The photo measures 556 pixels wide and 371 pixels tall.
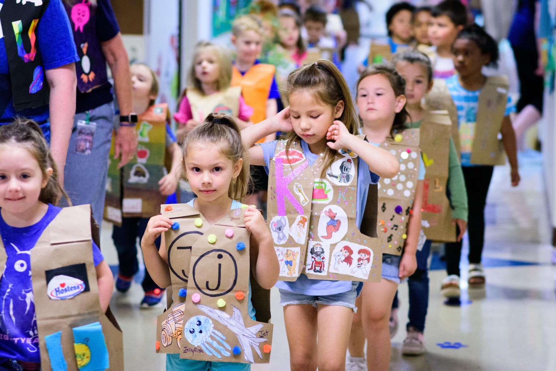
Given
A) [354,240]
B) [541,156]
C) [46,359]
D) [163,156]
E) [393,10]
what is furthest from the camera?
[541,156]

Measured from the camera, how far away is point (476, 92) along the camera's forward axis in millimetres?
9187

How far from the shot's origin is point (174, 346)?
159 inches

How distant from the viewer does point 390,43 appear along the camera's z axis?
14148 mm

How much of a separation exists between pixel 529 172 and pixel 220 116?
61.4 ft

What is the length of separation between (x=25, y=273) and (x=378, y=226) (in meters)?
2.34

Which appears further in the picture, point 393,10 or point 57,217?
point 393,10

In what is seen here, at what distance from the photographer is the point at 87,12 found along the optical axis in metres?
5.48

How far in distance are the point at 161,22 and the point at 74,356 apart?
11.2m

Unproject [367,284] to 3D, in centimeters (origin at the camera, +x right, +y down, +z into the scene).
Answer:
(39, 43, 569)

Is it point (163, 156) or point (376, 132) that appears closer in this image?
point (376, 132)

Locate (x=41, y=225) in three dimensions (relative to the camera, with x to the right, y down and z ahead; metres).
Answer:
(-0.69, 0.12, 3.82)

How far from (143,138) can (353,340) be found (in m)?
2.80

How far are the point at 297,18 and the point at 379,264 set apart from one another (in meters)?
11.0

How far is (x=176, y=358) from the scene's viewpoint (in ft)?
13.8

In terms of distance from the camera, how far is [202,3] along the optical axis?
17.0 m

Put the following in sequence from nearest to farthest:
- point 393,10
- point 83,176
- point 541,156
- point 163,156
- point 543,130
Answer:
point 83,176, point 163,156, point 393,10, point 543,130, point 541,156

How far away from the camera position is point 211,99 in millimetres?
9109

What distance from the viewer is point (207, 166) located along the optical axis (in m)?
4.07

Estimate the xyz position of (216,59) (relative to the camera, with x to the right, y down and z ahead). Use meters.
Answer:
(-0.43, -0.88, 9.12)

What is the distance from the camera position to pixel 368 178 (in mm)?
4797

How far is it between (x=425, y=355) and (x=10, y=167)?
3508 mm

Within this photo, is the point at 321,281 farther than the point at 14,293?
Yes
